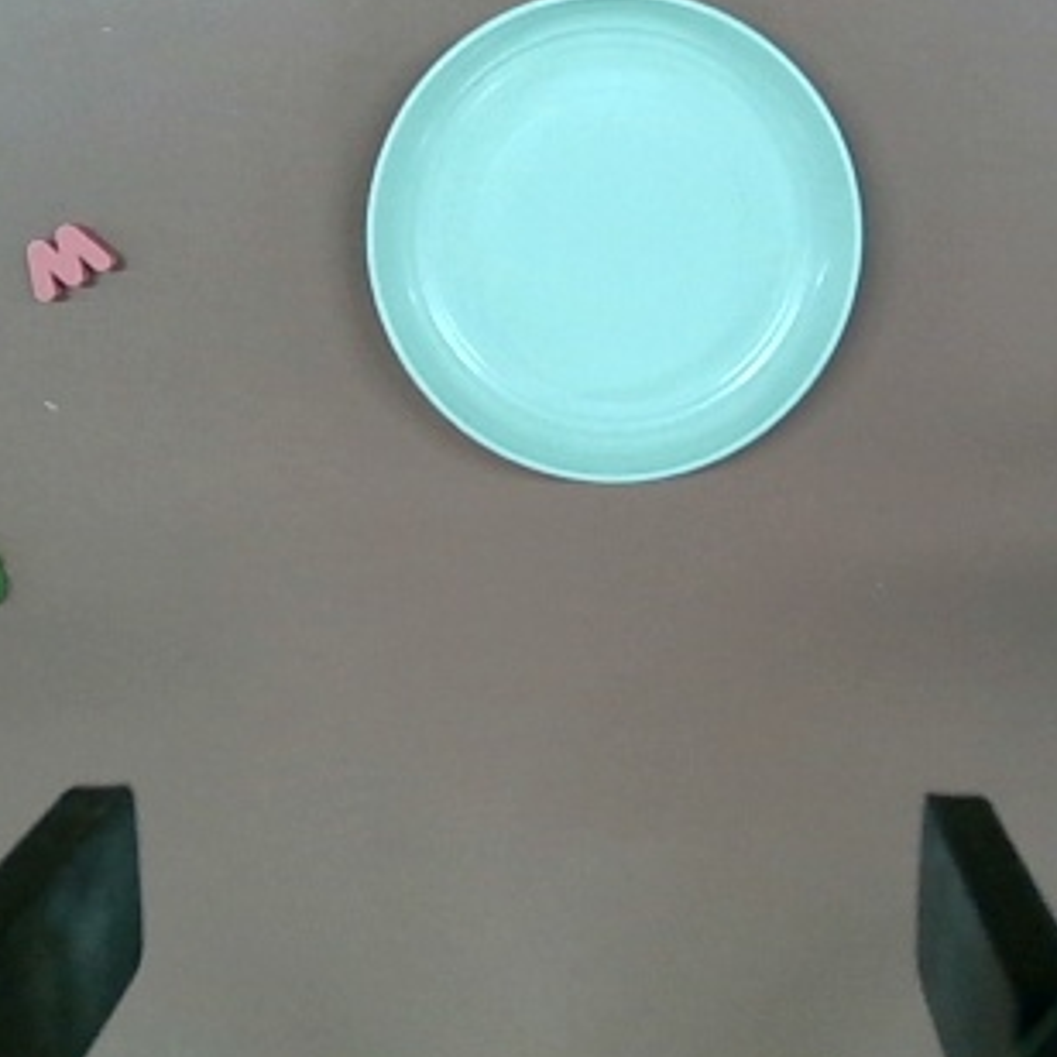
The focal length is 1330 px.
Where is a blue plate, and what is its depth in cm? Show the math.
Pixel: (616, 224)
Edge pixels: (368, 236), (859, 236)
Span in pixels = 859 - 368 = 491 px
Real span ≈ 19.8 cm
Distance from the camera = focal length · real span / span in pixels = 1330 · 19.8 / 491 = 53.6 cm
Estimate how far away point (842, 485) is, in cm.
57.8
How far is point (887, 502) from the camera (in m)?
0.58
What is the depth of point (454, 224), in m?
0.55
